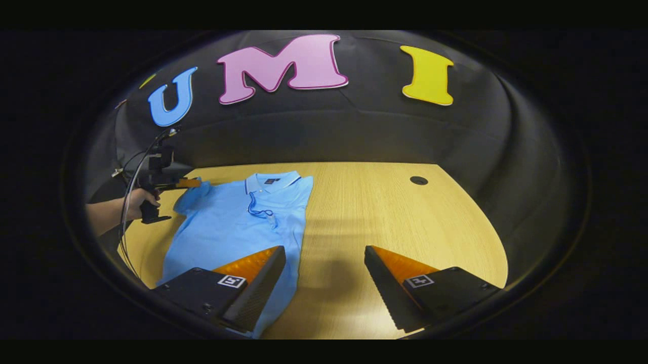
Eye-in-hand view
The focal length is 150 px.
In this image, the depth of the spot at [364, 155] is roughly 52.3 centimeters.
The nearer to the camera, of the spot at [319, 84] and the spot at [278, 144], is the spot at [319, 84].
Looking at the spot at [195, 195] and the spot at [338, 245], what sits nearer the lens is the spot at [338, 245].
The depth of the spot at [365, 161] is 53.9 centimeters.
